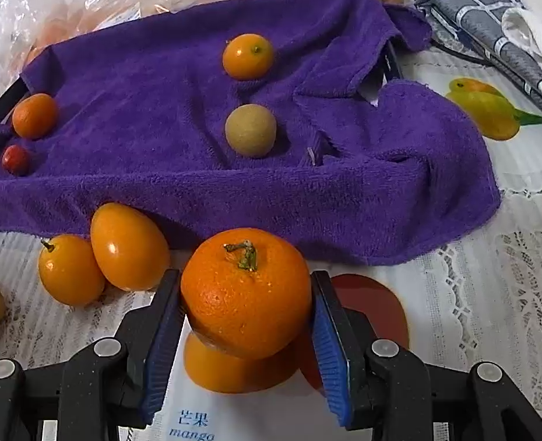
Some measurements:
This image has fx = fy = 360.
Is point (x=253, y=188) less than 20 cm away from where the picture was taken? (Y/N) Y.
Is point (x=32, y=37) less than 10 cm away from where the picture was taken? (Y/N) N.
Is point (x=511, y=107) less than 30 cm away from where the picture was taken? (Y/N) Y.
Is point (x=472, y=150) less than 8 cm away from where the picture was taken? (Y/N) N.
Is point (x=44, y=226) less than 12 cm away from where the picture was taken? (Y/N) N.
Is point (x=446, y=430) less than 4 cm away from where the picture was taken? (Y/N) N.
